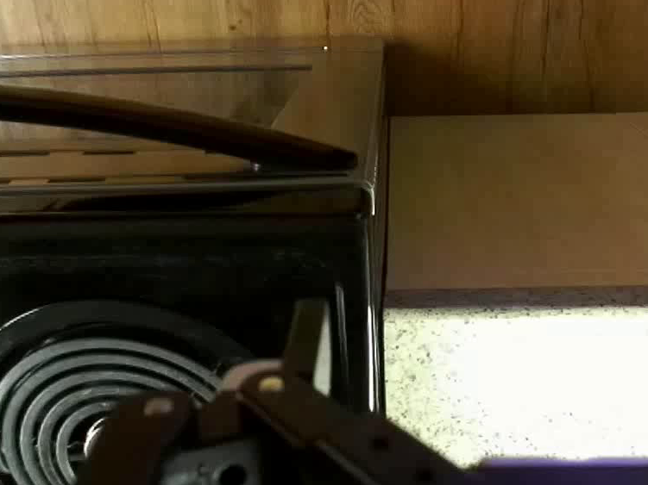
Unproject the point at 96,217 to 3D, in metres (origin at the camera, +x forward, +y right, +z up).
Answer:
(0.384, -0.131, 0.014)

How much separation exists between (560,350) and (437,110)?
0.840 m

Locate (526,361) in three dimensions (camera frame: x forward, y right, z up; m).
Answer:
(0.452, 0.149, -0.088)

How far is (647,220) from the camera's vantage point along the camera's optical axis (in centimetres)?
63.0

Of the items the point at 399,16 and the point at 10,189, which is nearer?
the point at 10,189

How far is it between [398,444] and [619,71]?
4.091 ft

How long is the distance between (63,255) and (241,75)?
52.7 centimetres

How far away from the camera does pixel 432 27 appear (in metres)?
1.160

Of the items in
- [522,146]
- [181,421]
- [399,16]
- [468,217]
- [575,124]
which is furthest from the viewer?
[399,16]

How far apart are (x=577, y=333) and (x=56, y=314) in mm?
346

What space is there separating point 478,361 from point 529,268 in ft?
0.402

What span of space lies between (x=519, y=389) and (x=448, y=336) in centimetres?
7.3

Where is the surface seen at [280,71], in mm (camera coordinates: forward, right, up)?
(849, -55, 226)

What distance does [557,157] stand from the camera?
0.873 meters

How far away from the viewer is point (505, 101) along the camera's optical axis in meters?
1.194

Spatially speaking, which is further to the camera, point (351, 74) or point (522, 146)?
point (522, 146)

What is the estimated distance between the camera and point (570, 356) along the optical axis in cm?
44.6

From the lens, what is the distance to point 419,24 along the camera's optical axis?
1160 millimetres

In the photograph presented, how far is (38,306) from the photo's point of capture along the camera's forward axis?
0.400m

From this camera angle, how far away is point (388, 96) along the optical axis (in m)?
1.212

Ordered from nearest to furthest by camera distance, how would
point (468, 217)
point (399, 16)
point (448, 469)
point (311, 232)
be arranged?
point (448, 469), point (311, 232), point (468, 217), point (399, 16)

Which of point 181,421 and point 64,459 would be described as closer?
point 181,421

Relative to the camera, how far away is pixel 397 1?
1.149 metres
